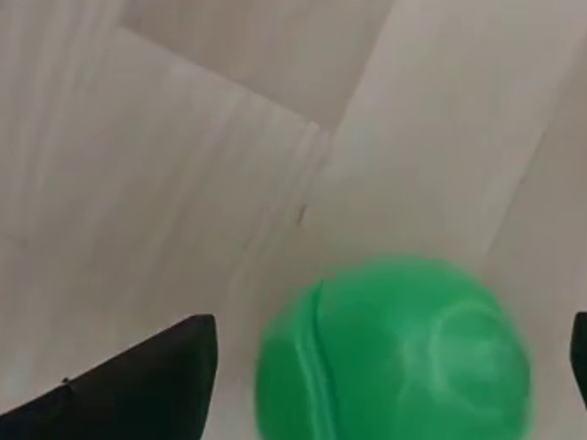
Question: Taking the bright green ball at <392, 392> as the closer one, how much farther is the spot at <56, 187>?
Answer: 3.0 cm

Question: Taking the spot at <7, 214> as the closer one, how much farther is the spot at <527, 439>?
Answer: 2.5 cm

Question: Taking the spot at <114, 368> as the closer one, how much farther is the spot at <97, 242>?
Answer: 3.1 cm

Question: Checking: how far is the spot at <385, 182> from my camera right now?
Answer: 12.3 cm

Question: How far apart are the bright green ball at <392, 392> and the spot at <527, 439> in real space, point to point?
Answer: 7.6 cm

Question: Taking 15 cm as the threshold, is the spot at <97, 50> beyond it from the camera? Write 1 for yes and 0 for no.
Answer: 0

